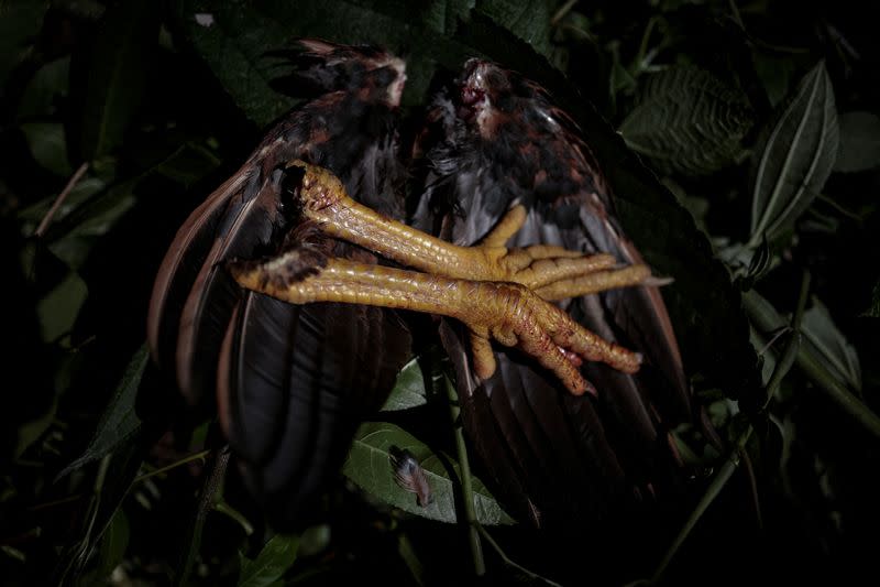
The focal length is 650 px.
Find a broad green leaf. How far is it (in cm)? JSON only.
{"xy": [794, 156], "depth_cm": 25.9}
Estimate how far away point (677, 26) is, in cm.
27.7
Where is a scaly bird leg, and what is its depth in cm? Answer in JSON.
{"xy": [444, 299], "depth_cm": 22.4}
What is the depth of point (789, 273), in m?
0.296
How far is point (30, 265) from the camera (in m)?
0.244
